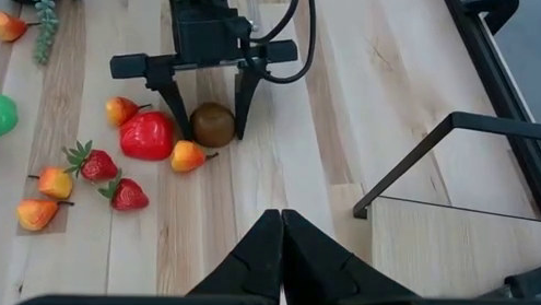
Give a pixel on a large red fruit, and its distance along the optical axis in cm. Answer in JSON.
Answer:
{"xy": [148, 136], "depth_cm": 35.9}

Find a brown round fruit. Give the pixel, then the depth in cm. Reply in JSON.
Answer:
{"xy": [212, 124], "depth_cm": 36.7}

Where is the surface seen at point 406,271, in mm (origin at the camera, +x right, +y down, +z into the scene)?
(114, 101, 304)

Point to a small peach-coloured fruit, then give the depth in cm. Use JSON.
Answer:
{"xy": [121, 109], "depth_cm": 36.9}

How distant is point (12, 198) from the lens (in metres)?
0.334

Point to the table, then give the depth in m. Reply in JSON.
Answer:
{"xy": [356, 85], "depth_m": 0.447}

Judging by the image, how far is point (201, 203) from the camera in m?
0.356

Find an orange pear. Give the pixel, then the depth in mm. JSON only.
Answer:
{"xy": [186, 156], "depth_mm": 351}

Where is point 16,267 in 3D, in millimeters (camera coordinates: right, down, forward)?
(-234, 106, 307)

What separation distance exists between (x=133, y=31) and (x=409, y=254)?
15.96 inches

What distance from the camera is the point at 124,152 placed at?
1.197 feet

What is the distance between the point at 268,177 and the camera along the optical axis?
378 millimetres

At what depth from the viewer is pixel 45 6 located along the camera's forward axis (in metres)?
0.412

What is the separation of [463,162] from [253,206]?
0.810ft

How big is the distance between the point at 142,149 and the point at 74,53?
17.2 cm

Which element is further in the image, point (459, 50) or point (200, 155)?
point (459, 50)

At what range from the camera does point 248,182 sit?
373 mm

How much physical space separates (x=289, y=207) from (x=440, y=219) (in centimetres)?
14.0

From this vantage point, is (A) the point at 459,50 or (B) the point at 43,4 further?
(A) the point at 459,50

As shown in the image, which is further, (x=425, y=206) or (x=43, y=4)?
(x=43, y=4)

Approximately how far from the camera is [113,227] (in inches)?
13.17

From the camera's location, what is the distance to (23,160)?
35.3 cm
